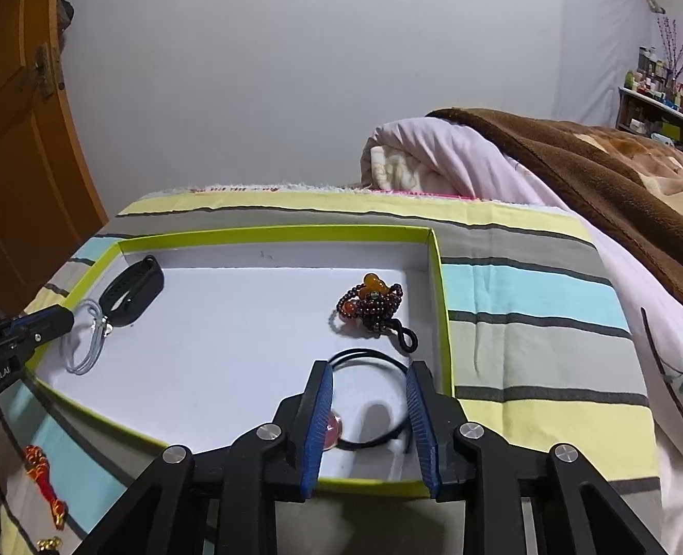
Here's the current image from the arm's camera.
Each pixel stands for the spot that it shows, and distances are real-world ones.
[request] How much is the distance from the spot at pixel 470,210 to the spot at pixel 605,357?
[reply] ~17.3 cm.
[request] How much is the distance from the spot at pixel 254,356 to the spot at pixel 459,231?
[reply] ~17.9 cm.
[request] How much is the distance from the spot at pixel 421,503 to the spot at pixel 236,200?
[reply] ~32.3 cm.
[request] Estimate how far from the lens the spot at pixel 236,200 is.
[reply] ~33.0 cm.
